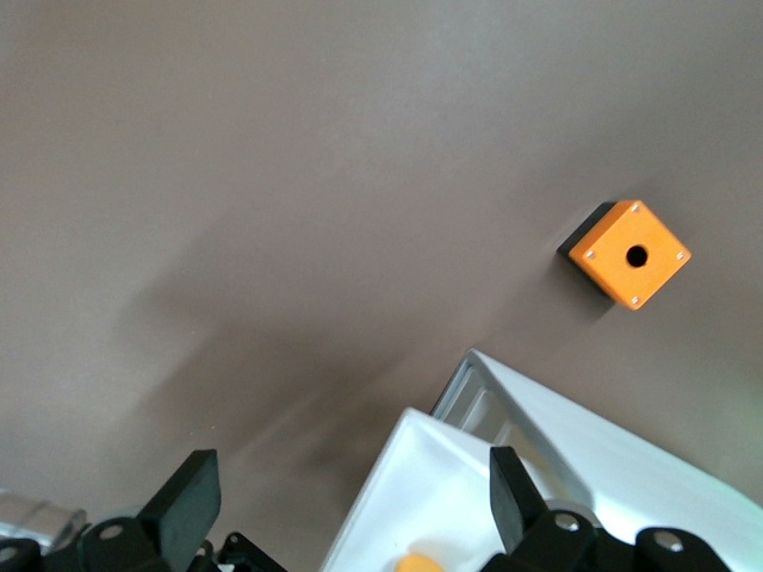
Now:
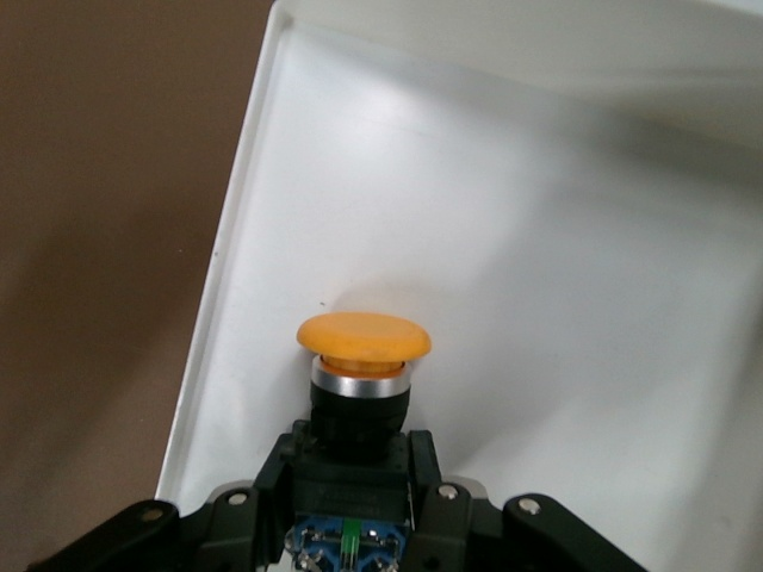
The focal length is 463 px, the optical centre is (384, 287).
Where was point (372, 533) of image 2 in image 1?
out of view
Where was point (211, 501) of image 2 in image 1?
on the gripper
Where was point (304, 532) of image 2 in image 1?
out of view
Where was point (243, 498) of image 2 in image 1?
on the gripper
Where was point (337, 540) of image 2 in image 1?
out of view
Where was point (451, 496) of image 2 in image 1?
on the gripper
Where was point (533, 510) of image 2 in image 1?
on the gripper
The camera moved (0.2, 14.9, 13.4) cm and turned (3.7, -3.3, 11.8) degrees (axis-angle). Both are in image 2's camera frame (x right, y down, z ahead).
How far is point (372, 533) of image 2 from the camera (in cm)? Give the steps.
In image 1: out of view, so can't triangulate
Depth ~ 13.4 cm
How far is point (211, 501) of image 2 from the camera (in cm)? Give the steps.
In image 1: it moves with the camera, so can't triangulate
Depth ~ 12.0 cm
